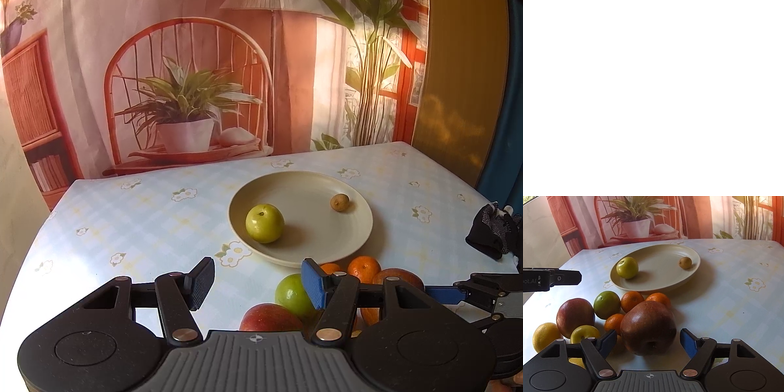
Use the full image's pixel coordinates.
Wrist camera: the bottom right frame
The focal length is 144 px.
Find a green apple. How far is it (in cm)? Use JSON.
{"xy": [627, 267], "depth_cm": 28.6}
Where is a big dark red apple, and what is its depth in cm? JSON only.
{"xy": [648, 327], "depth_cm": 12.3}
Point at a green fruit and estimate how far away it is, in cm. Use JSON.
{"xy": [606, 304], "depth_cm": 21.0}
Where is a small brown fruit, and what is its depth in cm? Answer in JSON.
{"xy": [685, 262], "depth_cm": 27.8}
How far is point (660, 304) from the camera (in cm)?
14.2
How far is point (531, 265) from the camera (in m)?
0.78
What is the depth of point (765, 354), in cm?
12.4
